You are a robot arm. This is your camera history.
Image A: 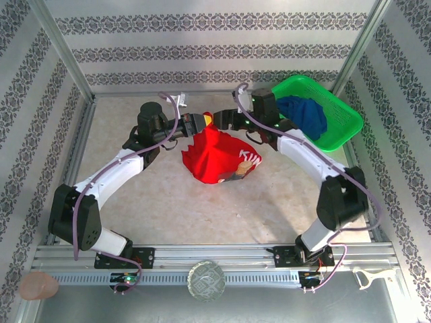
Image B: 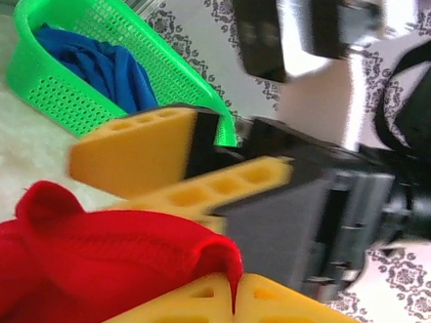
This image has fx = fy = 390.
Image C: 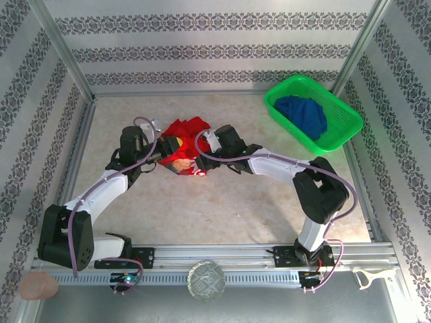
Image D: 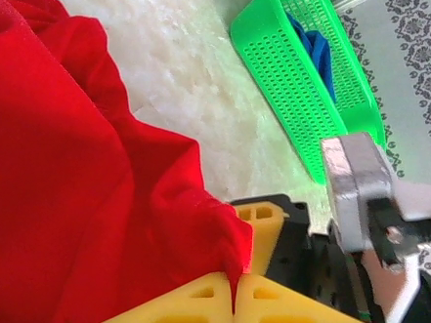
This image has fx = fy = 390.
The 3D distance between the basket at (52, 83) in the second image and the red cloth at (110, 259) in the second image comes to 40.0 centimeters.
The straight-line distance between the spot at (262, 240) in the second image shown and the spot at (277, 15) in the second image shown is 8.7 centimeters.
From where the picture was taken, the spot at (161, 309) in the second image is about 7.4 centimeters away.
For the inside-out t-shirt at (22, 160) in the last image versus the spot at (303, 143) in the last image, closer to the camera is the inside-out t-shirt at (22, 160) in the last image.
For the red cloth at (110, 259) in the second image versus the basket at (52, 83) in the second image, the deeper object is the basket.
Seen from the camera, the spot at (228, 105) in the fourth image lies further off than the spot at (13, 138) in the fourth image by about 30.8 centimeters.
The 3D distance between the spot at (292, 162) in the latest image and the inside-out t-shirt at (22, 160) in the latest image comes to 46.0 centimeters.
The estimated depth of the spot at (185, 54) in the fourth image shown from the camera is 44.6 centimeters.
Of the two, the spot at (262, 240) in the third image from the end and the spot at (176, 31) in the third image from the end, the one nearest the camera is the spot at (262, 240) in the third image from the end.
